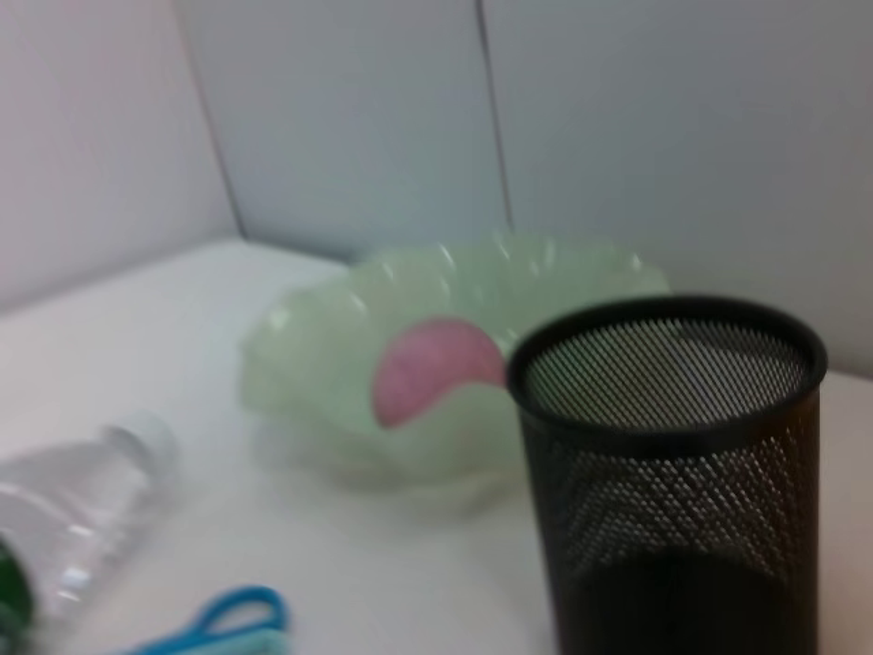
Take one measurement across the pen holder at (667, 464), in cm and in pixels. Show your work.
Actual size ≈ 7.4 cm
Edges: (529, 475), (819, 475)
Apparent size = 819 - 529 = 290 px
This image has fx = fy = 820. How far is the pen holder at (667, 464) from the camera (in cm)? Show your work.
Distance from the camera = focal length × actual size / apparent size = 820 × 7.4 / 290 = 20.9 cm
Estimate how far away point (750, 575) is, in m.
0.21
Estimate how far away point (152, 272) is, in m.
0.78
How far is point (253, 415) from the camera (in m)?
0.47
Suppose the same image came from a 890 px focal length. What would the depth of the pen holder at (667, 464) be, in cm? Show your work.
Distance from the camera = focal length × actual size / apparent size = 890 × 7.4 / 290 = 22.7 cm
